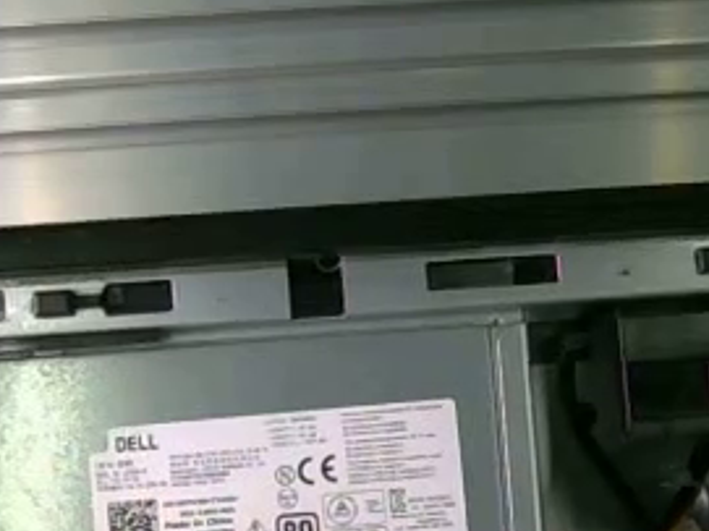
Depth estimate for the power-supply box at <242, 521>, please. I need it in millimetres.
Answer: 211
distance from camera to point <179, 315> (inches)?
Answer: 8.2
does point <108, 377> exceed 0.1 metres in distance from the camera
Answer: yes
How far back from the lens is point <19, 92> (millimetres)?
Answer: 384
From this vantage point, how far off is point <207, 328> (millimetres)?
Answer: 211
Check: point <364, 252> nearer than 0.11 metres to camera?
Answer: no
